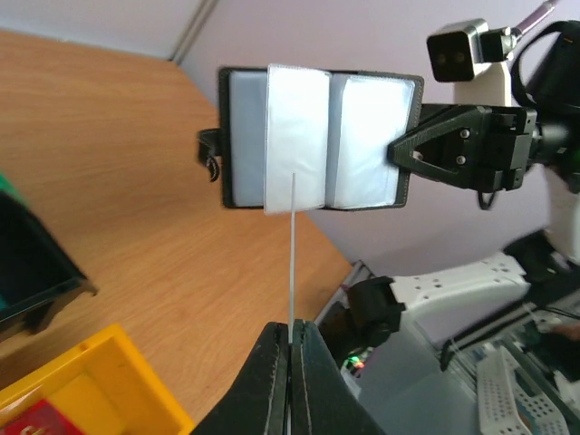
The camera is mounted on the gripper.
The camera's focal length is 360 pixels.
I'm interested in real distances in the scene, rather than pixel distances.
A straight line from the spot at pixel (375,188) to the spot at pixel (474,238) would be 59.3 centimetres long.
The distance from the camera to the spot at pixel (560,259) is 50.9 centimetres.
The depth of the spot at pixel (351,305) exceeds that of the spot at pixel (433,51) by 25.2 centimetres.
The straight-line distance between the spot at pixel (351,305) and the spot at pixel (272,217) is 27.9 centimetres.
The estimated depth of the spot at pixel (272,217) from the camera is 75.5 centimetres.
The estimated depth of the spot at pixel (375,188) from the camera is 27.5 centimetres.
